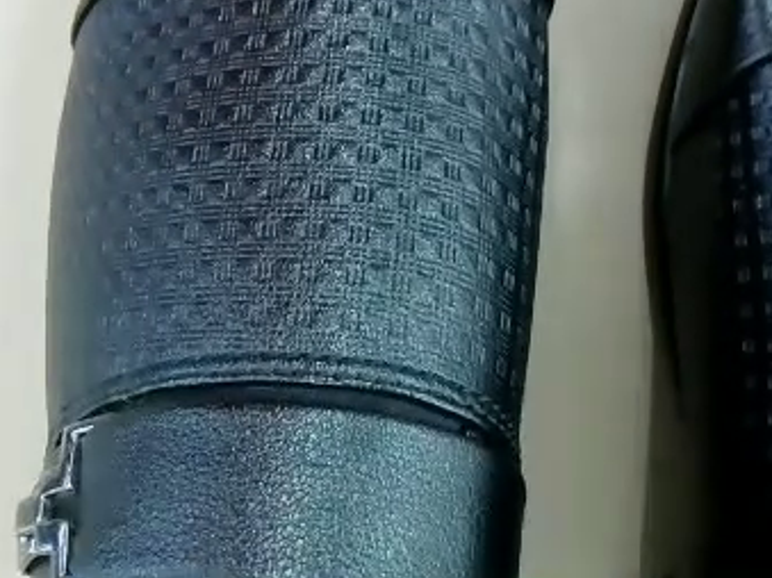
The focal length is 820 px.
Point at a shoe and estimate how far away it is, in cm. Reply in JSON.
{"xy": [272, 517], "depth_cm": 9.0}
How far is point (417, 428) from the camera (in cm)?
10.0
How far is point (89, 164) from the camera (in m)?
0.112
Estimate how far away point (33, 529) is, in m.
0.098
